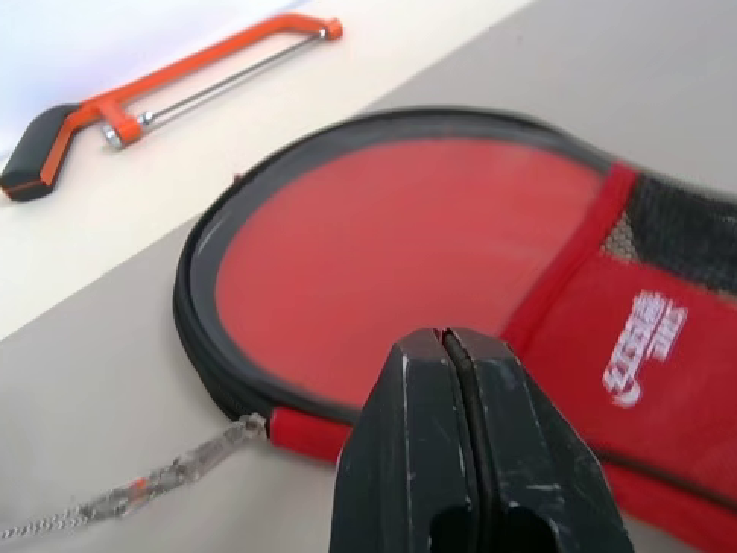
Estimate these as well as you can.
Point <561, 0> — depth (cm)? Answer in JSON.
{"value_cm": 39.2}
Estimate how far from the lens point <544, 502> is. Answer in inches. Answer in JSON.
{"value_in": 2.3}
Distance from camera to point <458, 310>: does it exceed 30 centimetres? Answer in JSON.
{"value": false}
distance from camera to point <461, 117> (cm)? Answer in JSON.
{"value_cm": 28.4}
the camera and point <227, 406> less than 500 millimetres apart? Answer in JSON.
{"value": true}
